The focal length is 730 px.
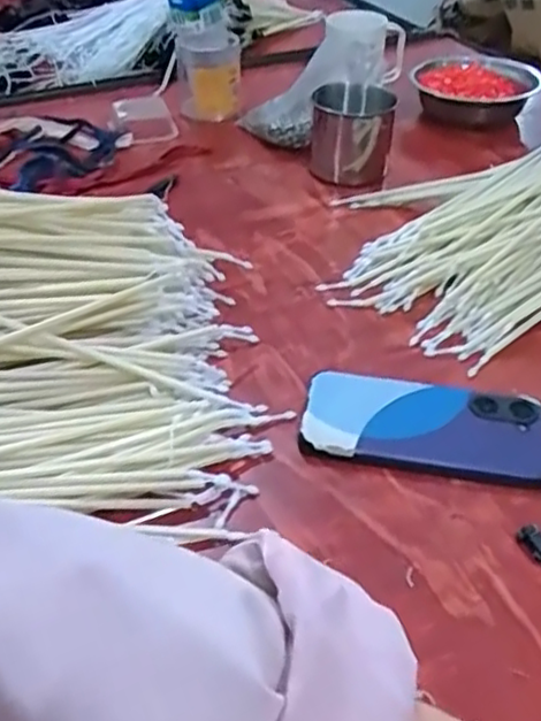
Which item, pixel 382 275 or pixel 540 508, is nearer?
pixel 540 508

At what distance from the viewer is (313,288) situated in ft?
2.113

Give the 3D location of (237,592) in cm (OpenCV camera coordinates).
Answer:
(-1.1, 7.6, 24.0)

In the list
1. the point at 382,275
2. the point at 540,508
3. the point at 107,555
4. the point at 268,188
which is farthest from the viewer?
the point at 268,188

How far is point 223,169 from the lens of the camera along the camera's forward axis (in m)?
0.834

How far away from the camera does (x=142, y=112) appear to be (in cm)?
91.9

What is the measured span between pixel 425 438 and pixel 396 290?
0.582ft

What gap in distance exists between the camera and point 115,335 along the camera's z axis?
20.68 inches

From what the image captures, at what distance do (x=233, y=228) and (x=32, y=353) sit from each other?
30.5 cm

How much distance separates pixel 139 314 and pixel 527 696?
1.122 ft

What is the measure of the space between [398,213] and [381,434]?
1.100 feet

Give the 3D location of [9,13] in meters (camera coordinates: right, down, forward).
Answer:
(-0.450, -0.600, 1.225)

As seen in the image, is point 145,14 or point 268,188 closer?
point 268,188

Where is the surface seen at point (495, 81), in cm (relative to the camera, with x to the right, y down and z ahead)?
(30.6, -38.0, 98.0)

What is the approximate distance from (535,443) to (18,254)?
14.99 inches

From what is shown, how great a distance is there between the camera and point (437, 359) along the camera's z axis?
0.575m

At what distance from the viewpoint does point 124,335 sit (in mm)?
530

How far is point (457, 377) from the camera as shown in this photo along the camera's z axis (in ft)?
1.840

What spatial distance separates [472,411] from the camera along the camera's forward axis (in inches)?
20.25

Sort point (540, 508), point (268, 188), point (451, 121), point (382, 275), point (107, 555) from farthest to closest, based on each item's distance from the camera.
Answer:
1. point (451, 121)
2. point (268, 188)
3. point (382, 275)
4. point (540, 508)
5. point (107, 555)

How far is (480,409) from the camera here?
1.689 feet

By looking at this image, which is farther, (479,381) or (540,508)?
(479,381)

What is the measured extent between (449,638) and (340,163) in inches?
21.98
